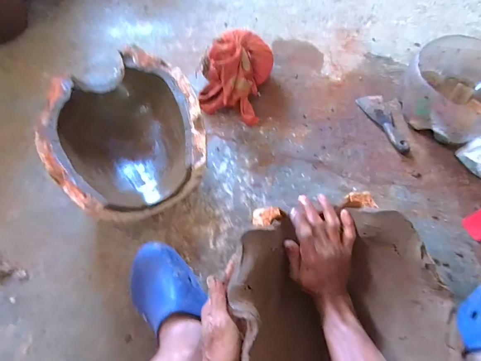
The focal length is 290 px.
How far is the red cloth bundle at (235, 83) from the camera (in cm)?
71.2
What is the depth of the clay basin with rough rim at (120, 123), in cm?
60.5
